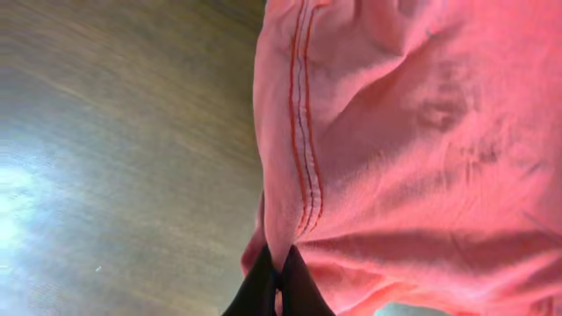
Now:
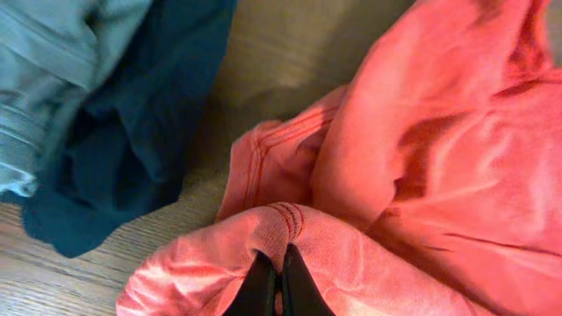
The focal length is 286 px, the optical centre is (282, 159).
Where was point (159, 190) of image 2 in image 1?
out of view
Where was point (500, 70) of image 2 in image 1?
out of view
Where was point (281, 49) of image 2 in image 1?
out of view
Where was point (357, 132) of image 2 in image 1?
out of view
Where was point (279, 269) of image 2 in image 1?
on the gripper
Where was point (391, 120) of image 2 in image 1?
out of view
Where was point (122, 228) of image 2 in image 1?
out of view
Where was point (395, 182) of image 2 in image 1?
out of view
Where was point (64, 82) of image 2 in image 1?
out of view
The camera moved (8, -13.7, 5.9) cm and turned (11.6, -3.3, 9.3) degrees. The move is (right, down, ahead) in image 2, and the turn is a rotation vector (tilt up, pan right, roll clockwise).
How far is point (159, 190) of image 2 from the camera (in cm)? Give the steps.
Same point in image 1: out of view, so can't triangulate
Depth by eye ≈ 14.9 cm
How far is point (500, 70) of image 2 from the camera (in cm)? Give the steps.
Same point in image 1: out of view, so can't triangulate
Depth by eye ≈ 18.6 cm
